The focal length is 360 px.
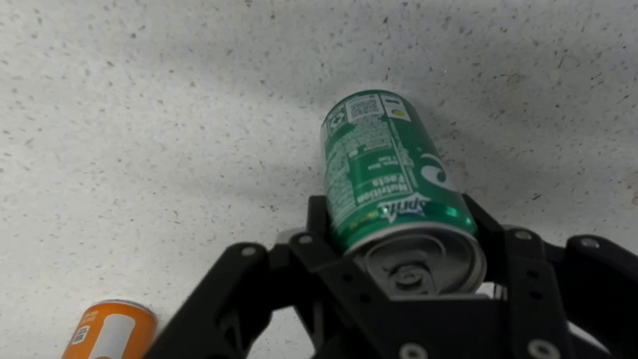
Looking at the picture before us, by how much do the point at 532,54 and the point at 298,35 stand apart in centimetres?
12.2

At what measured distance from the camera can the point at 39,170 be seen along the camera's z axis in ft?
0.700

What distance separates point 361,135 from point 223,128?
85 mm

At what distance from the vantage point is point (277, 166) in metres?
0.223

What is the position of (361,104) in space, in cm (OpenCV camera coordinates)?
(1.9, -3.5, 17.9)

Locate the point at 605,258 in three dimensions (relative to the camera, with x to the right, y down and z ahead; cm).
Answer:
(8.5, 2.5, 10.9)

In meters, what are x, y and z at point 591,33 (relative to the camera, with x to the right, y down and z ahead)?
(0.137, -0.072, 0.186)

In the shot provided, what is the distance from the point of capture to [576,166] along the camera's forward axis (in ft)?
0.783

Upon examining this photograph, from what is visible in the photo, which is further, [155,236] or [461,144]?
[155,236]

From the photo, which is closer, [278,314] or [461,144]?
[461,144]

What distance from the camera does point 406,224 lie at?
0.405ft

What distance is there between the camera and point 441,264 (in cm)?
13.4

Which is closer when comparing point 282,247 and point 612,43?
point 282,247

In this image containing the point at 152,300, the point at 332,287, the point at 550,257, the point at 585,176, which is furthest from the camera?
the point at 152,300

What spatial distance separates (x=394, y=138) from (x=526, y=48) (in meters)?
0.096

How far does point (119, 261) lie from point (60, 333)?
0.118m

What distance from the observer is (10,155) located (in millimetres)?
206

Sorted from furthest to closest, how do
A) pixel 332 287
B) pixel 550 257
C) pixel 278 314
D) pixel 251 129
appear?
pixel 278 314
pixel 251 129
pixel 550 257
pixel 332 287

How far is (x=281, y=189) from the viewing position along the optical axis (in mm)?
234

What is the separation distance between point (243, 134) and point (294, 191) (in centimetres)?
5.1

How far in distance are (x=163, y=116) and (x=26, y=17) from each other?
7.0cm

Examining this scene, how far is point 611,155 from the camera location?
23.5 centimetres

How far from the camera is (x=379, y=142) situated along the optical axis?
153mm
